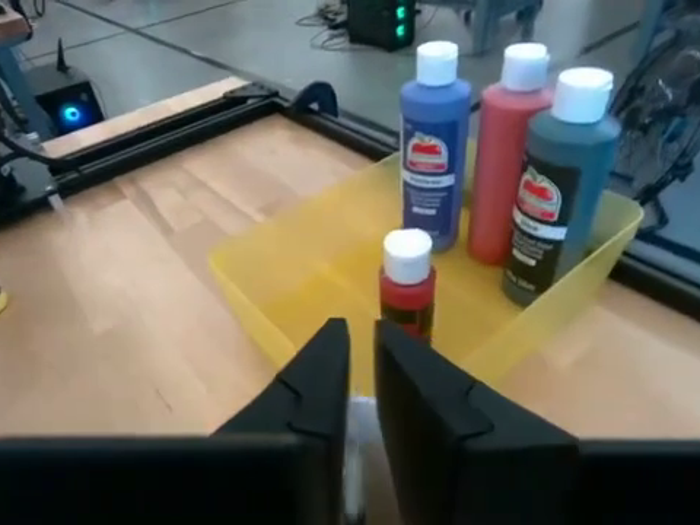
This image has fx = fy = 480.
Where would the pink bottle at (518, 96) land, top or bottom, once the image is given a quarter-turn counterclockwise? top
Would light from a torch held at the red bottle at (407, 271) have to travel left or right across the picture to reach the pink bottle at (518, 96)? right
